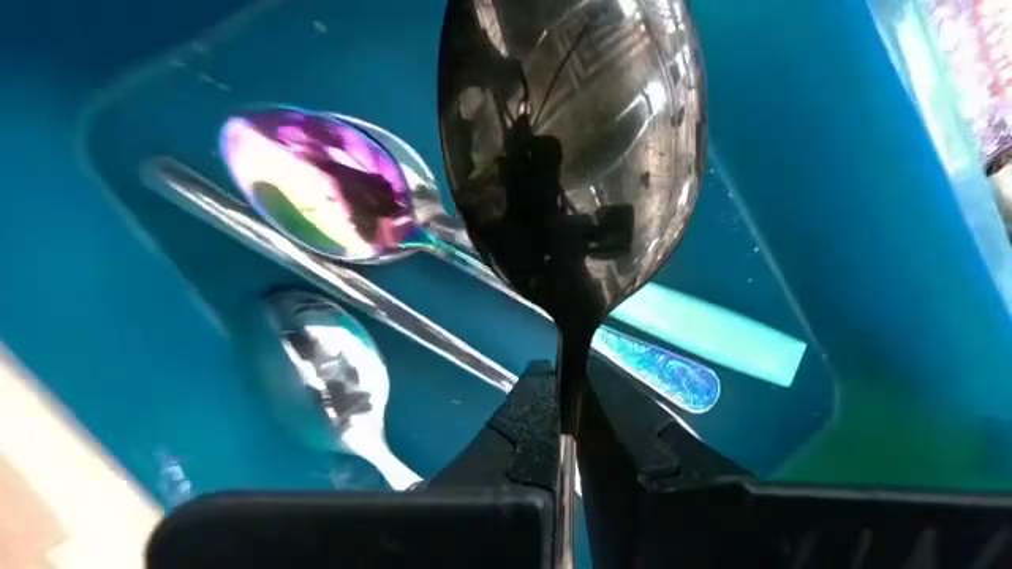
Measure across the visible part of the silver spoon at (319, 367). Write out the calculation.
True span ≈ 6.0 cm
Endpoints: (279, 291), (369, 462)
Span in pixels = √((369 - 279)² + (462 - 291)²) = 193 px
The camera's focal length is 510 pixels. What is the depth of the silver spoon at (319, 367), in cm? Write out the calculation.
Distance = focal length · true span / span in pixels = 510 · 6.0 / 193 = 15.9 cm
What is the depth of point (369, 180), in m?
0.136
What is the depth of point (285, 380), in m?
0.150
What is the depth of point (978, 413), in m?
0.165
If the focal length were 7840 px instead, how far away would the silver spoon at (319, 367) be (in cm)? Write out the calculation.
Distance = focal length · true span / span in pixels = 7840 · 6.0 / 193 = 243.7 cm
